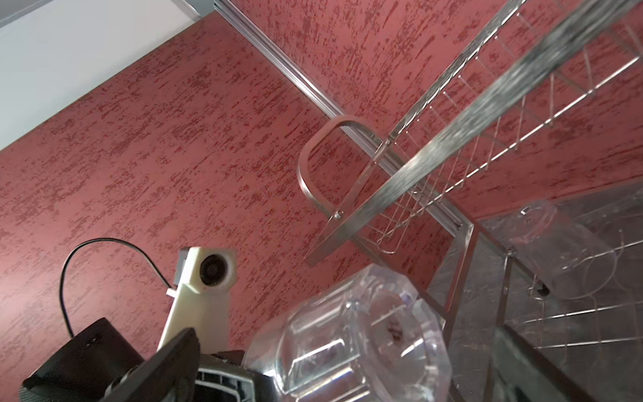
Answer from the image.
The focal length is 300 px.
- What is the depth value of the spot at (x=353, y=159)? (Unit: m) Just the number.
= 0.869
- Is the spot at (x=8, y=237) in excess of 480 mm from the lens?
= yes
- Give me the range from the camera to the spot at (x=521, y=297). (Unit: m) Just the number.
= 0.487
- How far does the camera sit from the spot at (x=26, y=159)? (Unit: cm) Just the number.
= 68.9
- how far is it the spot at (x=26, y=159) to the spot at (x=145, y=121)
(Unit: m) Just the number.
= 0.241
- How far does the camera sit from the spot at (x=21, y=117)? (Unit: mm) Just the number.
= 721
